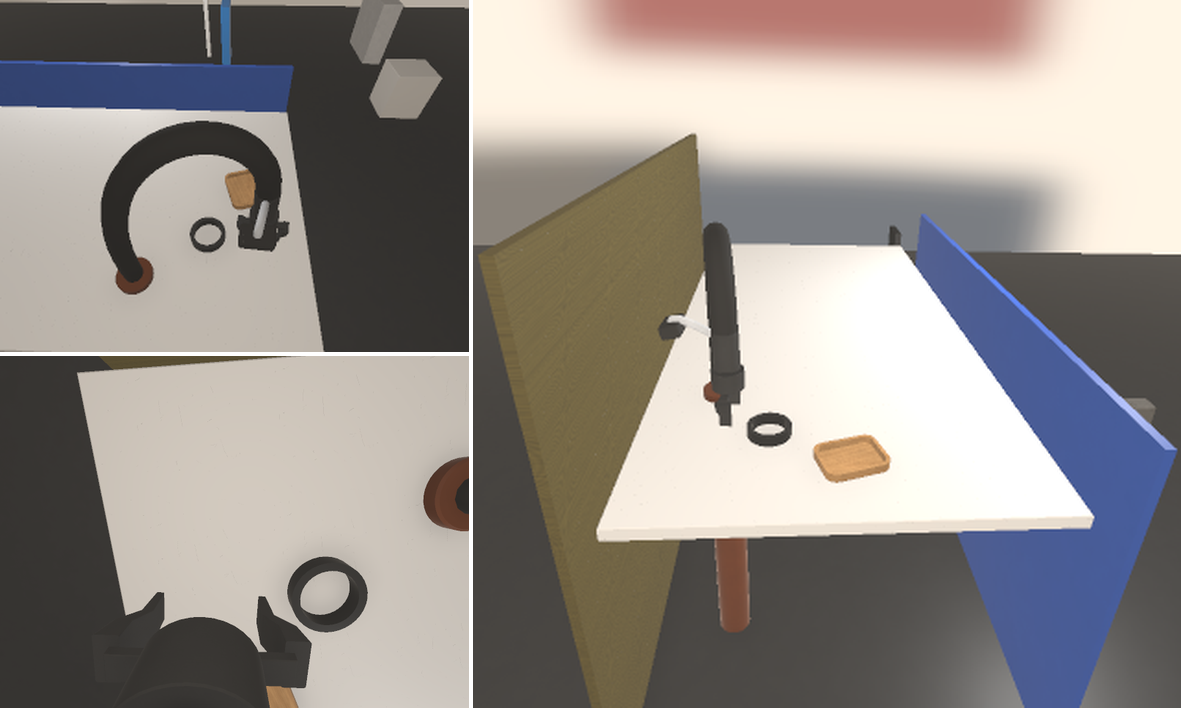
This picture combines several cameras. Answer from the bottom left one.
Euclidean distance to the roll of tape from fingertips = 22.4 cm
